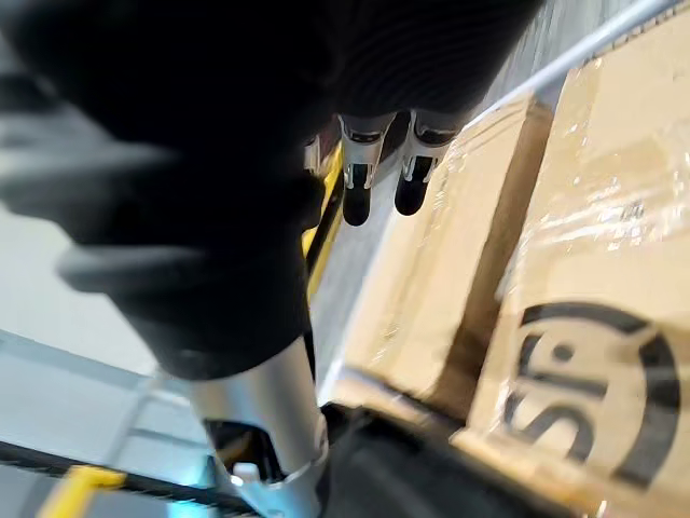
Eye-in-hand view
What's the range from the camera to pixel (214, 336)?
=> 0.071 meters
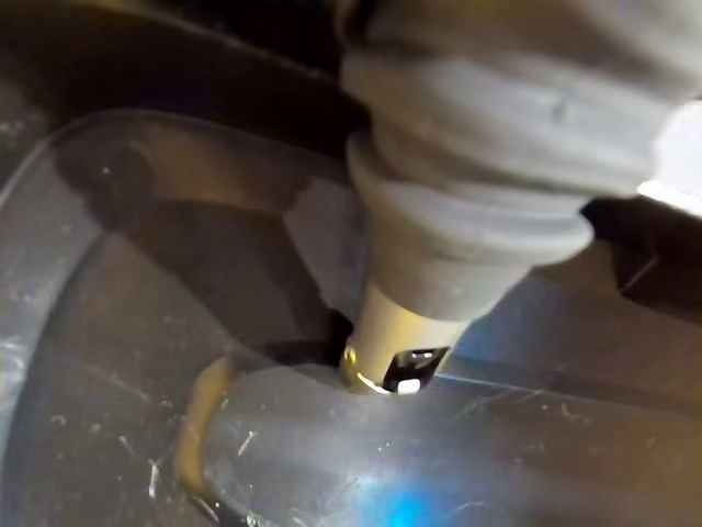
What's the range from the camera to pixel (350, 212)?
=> 0.160 meters
